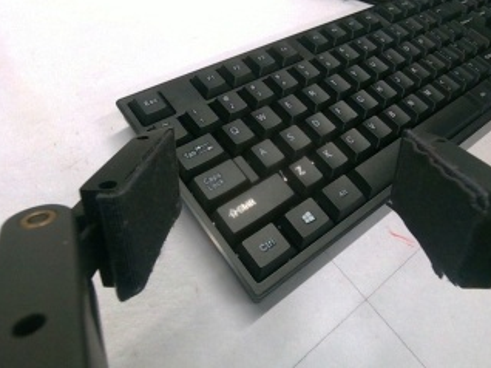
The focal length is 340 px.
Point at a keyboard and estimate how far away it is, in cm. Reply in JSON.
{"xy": [287, 116], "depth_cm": 18.7}
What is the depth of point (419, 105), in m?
0.207
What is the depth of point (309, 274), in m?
0.158
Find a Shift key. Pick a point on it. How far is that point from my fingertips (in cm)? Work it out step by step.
Where the fingertips would meet: pixel (278, 168), depth ≈ 10.8 cm
Shift key: pixel (250, 209), depth ≈ 15.2 cm
Ahead = object depth − fingertip depth = 15.2 − 10.8 = 4.4 cm
Right of the fingertips ≈ -1.1 cm
Down from the fingertips ≈ 1.7 cm
Distance = √(ahead² + right² + down²) = √(4.4² + (-1.1)² + 1.7²) = 4.8 cm
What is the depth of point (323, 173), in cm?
17.4
